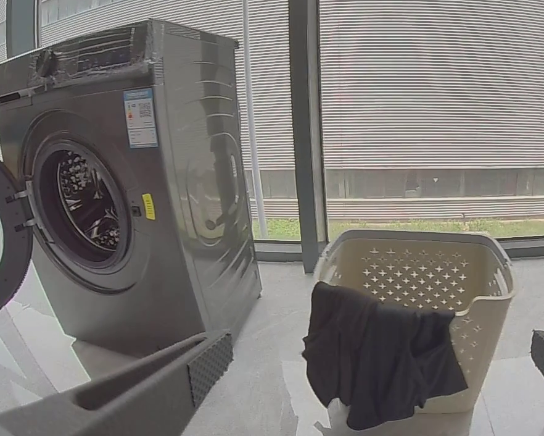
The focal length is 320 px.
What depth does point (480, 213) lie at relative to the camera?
1102 mm

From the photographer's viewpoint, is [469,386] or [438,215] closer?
[469,386]

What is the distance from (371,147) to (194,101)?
0.69 m

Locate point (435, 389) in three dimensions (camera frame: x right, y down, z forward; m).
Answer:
(0.290, 0.343, 0.530)

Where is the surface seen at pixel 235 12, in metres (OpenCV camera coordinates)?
(-0.171, -0.736, 1.057)

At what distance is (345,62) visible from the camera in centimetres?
102.9

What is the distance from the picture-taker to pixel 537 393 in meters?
0.55

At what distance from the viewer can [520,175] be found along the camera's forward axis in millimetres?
990

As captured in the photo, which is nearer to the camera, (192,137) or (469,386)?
(469,386)

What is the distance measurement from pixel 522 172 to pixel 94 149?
1.39m

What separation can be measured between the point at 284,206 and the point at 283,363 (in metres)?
0.63

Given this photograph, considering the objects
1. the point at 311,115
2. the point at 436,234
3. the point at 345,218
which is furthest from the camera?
the point at 345,218

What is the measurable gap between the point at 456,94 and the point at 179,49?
3.009 feet

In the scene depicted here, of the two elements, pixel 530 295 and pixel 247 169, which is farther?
pixel 247 169

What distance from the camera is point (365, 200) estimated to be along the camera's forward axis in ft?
4.00

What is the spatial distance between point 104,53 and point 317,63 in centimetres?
71.4

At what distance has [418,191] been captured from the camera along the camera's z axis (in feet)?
3.75

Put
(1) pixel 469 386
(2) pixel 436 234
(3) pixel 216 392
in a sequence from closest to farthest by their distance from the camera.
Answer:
(1) pixel 469 386
(2) pixel 436 234
(3) pixel 216 392

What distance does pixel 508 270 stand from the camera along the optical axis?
0.51 m

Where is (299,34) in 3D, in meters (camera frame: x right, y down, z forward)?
(0.061, -0.571, 0.916)

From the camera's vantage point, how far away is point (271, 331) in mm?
993

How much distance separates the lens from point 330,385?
1.843 feet

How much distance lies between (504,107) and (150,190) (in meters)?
1.16
